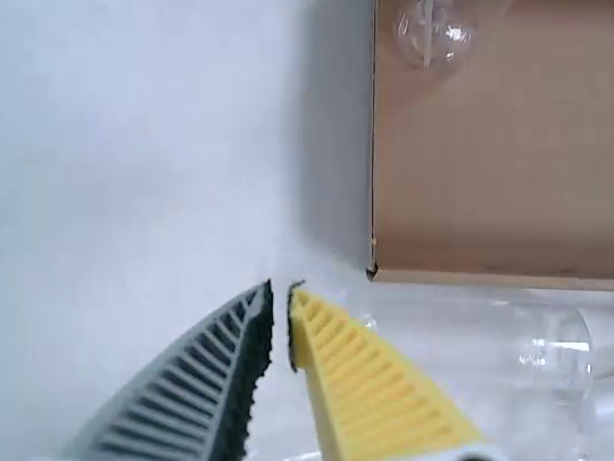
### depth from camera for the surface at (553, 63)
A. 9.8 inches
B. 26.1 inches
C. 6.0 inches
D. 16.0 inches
A

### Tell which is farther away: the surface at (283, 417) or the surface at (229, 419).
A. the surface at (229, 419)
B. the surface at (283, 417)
B

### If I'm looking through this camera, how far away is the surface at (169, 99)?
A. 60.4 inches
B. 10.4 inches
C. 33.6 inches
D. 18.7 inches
B

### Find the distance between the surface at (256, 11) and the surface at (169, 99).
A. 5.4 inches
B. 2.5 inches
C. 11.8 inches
B

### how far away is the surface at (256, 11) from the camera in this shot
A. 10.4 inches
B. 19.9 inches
A

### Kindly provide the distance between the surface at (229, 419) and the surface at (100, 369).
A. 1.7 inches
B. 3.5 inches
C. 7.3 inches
C

